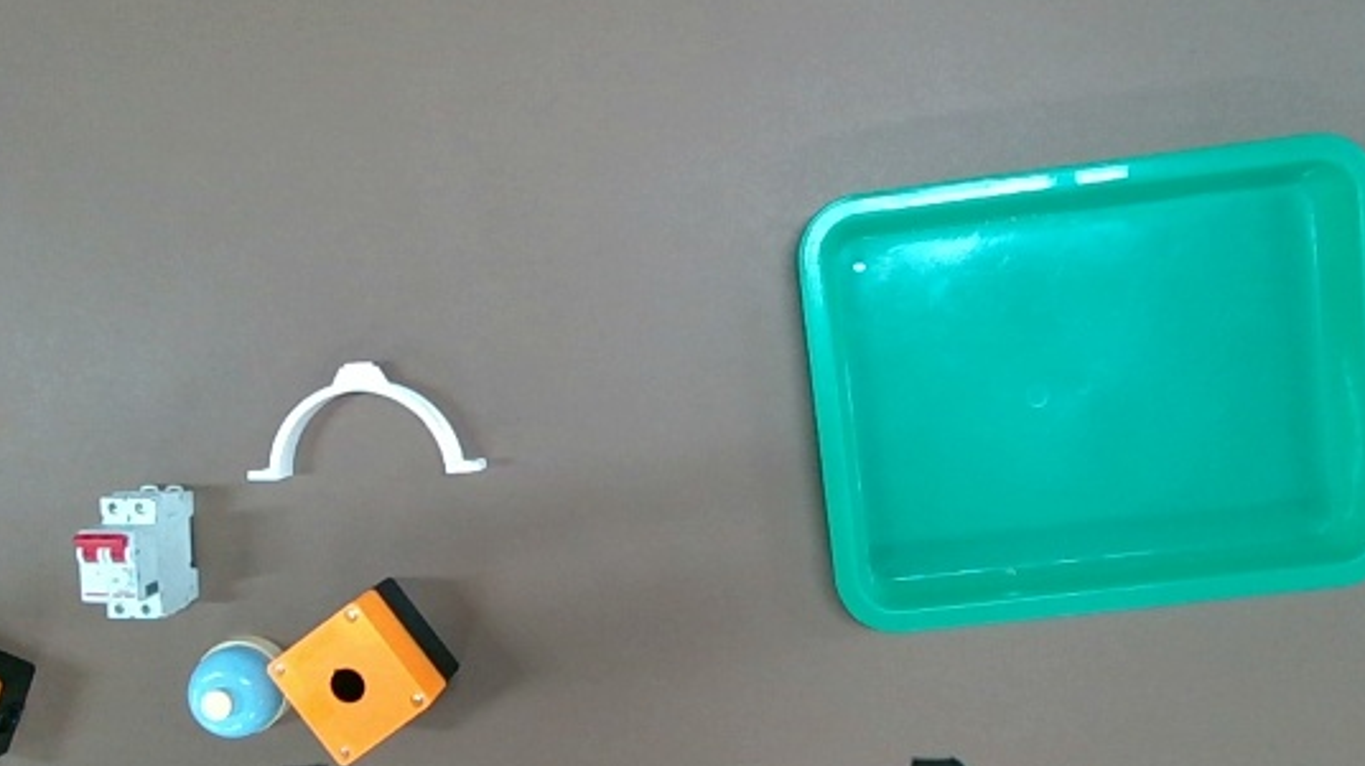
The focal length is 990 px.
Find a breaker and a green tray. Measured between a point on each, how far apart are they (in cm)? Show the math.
Breaker: at (133, 558), depth ≈ 58.9 cm
Green tray: at (1101, 380), depth ≈ 60.1 cm
Offset across the image ≈ 59.6 cm
Depth offset = 60.1 − 58.9 = 1.2 cm
Straight-line distance = √(offset across the image² + depth offset²) = √(59.6² + 1.2²) = 59.6 cm
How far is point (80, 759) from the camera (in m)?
0.677
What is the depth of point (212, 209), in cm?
62.9
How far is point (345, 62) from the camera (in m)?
0.613
